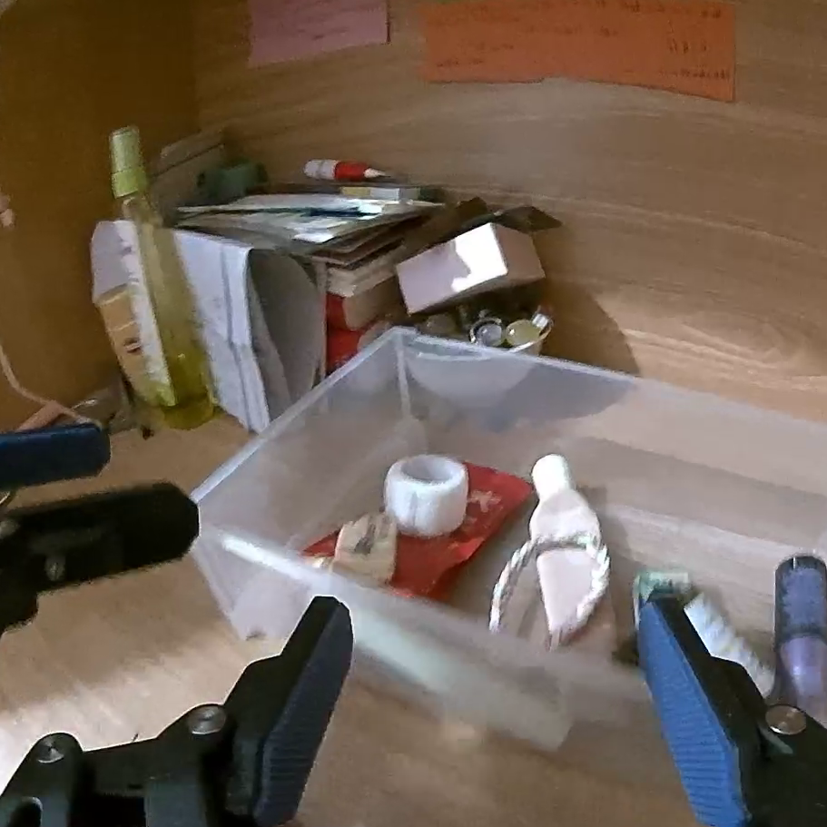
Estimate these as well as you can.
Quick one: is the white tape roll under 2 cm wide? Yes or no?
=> No.
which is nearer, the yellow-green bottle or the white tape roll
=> white tape roll
